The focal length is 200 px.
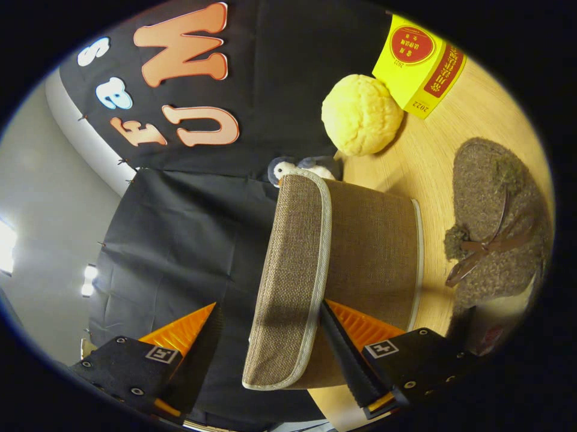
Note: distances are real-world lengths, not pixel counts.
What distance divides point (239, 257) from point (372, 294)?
2.776 ft

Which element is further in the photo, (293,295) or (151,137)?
(151,137)

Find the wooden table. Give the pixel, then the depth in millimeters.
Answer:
(424, 159), 202 millimeters

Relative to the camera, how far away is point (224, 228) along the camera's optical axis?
98.2 centimetres

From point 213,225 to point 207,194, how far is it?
0.725 ft

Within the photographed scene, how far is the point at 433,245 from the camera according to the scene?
0.170 metres

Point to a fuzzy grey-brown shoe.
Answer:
(499, 222)

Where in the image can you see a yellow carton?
(418, 63)

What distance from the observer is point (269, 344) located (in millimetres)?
107

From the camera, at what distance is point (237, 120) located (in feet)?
2.050

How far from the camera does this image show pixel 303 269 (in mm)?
132

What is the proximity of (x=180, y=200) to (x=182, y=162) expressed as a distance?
25.3 cm

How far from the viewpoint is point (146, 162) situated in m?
1.002

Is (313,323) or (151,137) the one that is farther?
(151,137)

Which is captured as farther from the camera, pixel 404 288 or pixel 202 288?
pixel 202 288

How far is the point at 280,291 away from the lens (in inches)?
4.88

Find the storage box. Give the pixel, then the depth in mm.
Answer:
(369, 252), 171 mm

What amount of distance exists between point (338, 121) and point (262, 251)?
0.815 m

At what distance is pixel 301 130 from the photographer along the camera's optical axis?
2.116 ft

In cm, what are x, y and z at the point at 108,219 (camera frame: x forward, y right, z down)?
(182.9, -240.7, 2.5)

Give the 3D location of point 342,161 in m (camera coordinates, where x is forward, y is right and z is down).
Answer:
(0.536, 0.159, -0.180)

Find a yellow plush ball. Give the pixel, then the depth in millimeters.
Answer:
[360, 114], 235 millimeters
